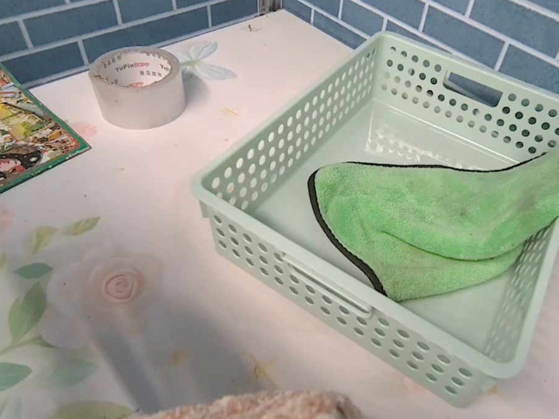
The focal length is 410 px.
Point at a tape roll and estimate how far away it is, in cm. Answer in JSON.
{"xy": [140, 70], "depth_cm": 50.5}
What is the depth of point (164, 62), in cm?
49.5
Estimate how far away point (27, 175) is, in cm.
41.4
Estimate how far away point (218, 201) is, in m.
0.314
